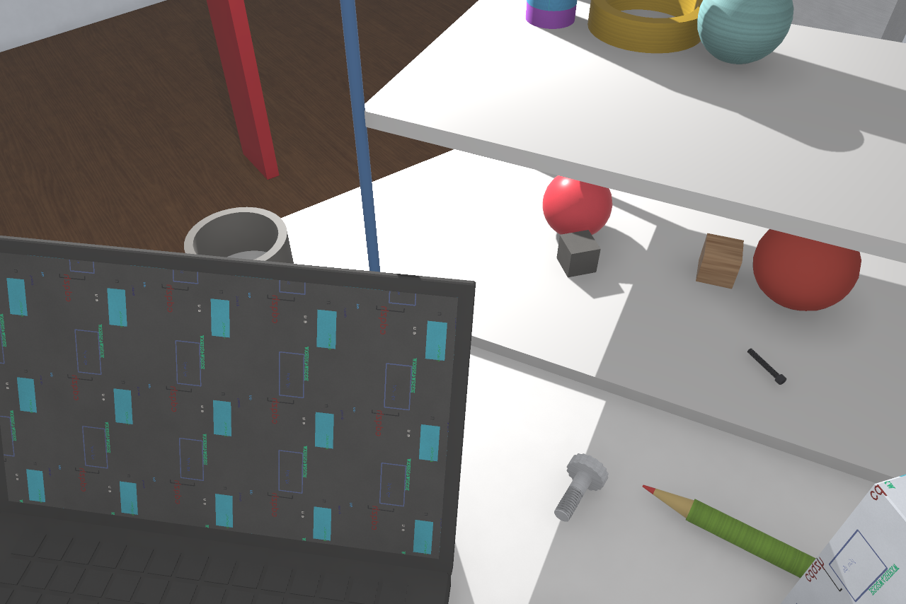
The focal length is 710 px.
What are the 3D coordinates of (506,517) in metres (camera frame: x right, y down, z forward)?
(0.038, 0.152, 0.499)

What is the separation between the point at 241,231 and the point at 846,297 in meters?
0.567

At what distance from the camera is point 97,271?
432 mm

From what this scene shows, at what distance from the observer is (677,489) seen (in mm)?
515

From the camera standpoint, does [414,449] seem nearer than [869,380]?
Yes

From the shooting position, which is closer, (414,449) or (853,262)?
(414,449)

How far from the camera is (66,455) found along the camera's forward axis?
470mm

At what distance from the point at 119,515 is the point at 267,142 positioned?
1.933 metres

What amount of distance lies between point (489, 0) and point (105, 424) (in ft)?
1.547

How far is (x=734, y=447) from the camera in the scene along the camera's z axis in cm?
54.1

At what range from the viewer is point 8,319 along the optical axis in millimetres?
448

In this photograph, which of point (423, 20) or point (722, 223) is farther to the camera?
point (423, 20)

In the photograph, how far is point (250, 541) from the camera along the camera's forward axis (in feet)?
1.543

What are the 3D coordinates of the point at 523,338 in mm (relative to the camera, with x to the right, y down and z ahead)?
(60, 31, 605)

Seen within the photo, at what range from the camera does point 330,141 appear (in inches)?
99.09

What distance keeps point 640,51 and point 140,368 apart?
1.437ft

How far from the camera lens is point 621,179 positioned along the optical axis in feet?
1.461

